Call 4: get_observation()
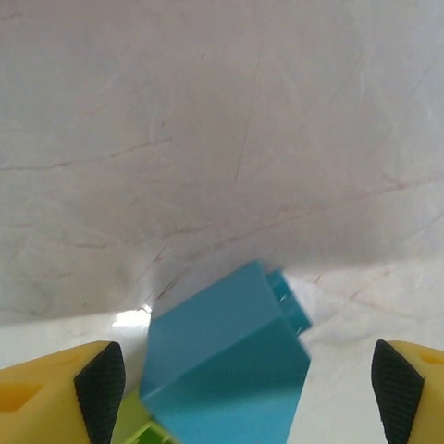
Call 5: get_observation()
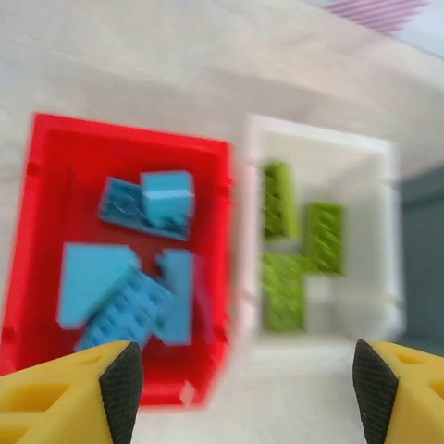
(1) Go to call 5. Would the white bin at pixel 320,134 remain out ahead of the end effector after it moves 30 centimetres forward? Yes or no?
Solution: no
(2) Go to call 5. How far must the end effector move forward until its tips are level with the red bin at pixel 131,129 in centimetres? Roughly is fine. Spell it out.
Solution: sixteen centimetres
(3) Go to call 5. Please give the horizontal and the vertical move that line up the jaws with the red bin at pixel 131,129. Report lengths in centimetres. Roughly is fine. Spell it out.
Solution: seven centimetres left, three centimetres up
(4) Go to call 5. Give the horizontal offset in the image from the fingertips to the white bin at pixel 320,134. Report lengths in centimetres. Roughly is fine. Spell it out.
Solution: five centimetres right
